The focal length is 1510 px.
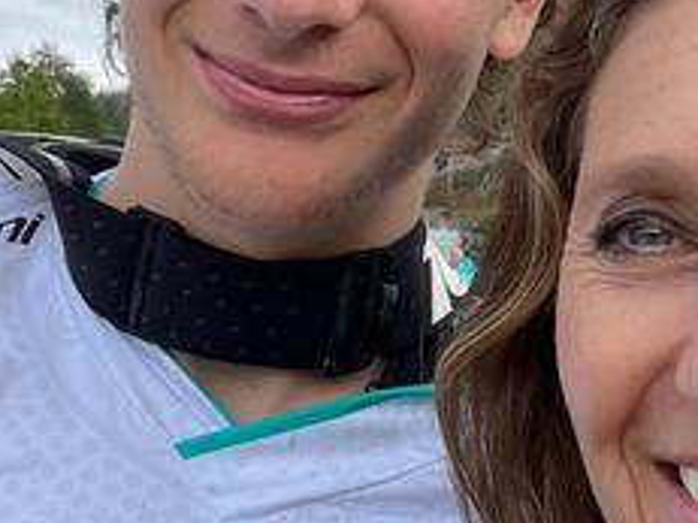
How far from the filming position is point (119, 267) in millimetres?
1847

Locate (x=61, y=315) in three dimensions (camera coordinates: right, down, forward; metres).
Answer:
(-0.34, 0.06, 1.86)

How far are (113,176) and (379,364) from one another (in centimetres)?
45

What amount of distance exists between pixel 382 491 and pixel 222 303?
295 millimetres

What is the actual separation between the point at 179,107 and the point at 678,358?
78 cm

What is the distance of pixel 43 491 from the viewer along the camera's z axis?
1.71 meters

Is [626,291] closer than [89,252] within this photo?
Yes

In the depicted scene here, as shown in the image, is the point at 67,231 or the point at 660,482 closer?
the point at 660,482

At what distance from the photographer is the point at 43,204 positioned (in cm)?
201

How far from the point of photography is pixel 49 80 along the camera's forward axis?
6587 centimetres

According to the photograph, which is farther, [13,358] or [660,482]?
[13,358]

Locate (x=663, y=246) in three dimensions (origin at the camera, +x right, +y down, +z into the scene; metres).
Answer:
(0.29, -0.01, 1.39)

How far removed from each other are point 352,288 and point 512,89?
32 cm

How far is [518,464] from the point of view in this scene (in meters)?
1.69

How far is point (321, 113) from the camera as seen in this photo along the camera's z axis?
182 centimetres

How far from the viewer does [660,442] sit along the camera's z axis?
1342 millimetres

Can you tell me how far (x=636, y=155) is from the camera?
1.37 metres

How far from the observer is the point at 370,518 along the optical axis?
1749 millimetres

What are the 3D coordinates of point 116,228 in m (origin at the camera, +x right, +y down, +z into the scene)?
(-0.27, -0.04, 1.86)

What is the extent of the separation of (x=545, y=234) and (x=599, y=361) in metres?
0.30

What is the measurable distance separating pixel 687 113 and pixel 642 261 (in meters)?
0.15
